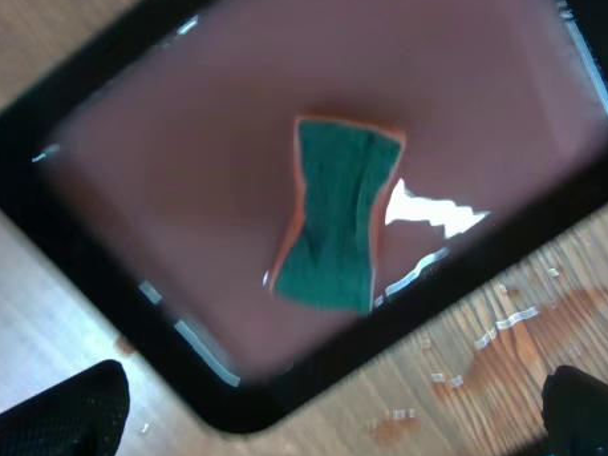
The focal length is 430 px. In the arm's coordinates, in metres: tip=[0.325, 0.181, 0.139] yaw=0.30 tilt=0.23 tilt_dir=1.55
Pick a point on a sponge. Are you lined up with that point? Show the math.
Sponge: pixel (336, 212)
Where the gripper would land: (315, 235)
Offset right in the picture ~ 0.010 m
Offset up in the picture ~ 0.013 m
Picture right, in the arm's axes = (cos(yaw), sin(yaw)) = (cos(0.30), sin(0.30)) = (0.955, 0.296)
Picture up, in the arm's axes = (-sin(yaw), cos(yaw)) = (-0.296, 0.955)
Move = offset right * picture right + offset up * picture up = 0.010 * (0.955, 0.296) + 0.013 * (-0.296, 0.955) = (0.006, 0.015) m
New position = tip + move = (0.325, 0.181) + (0.006, 0.015) = (0.331, 0.196) m
Length of the move = sqrt(0.006**2 + 0.015**2) = 0.016 m
Lined up (within 0.02 m)? 0.016 < 0.02, so yes
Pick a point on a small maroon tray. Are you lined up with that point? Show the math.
Small maroon tray: pixel (32, 145)
Where the gripper would land: (315, 235)
Offset right in the picture ~ -0.133 m
Offset up in the picture ~ 0.045 m
Picture right, in the arm's axes = (cos(yaw), sin(yaw)) = (cos(0.30), sin(0.30)) = (0.955, 0.296)
Picture up, in the arm's axes = (-sin(yaw), cos(yaw)) = (-0.296, 0.955)
Move = offset right * picture right + offset up * picture up = -0.133 * (0.955, 0.296) + 0.045 * (-0.296, 0.955) = (-0.140, 0.004) m
New position = tip + move = (0.325, 0.181) + (-0.140, 0.004) = (0.185, 0.185) m
Length of the move = sqrt((-0.140)**2 + 0.004**2) = 0.140 m
Lined up (within 0.02 m)? 0.140 >= 0.02, so no
